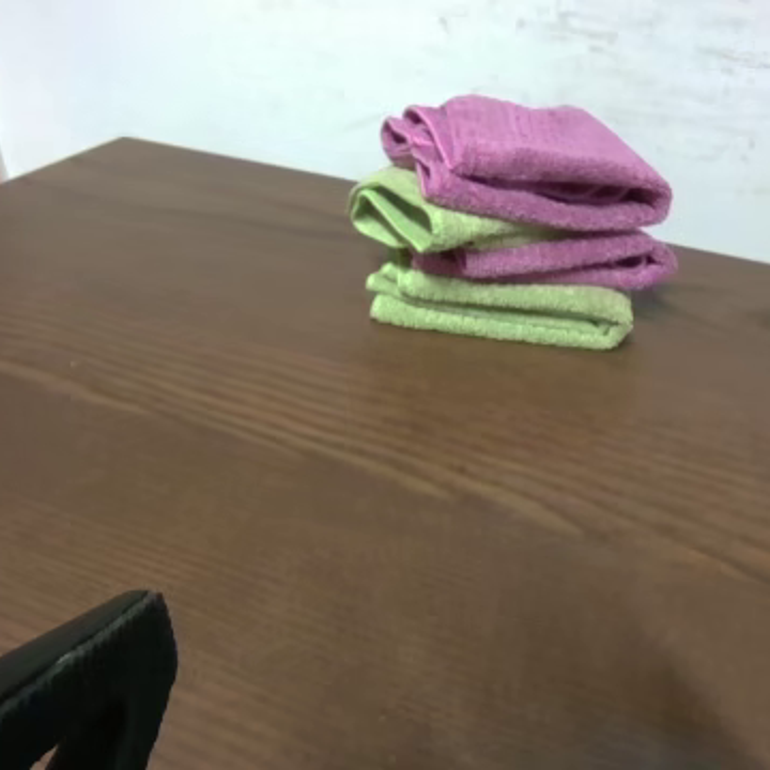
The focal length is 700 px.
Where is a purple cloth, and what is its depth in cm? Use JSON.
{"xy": [516, 163], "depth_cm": 36.7}
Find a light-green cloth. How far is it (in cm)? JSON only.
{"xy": [574, 317], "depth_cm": 42.7}
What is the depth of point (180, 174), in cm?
61.3
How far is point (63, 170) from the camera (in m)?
0.60
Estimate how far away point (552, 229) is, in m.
0.40
